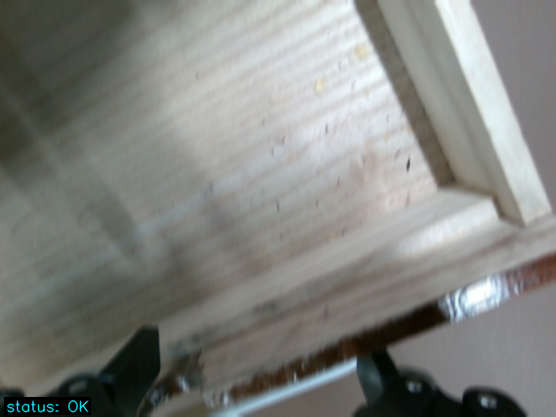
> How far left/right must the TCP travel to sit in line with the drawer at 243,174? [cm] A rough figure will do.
Left: 1 centimeter.
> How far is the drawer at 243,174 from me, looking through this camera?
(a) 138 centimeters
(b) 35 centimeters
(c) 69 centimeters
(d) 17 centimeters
d
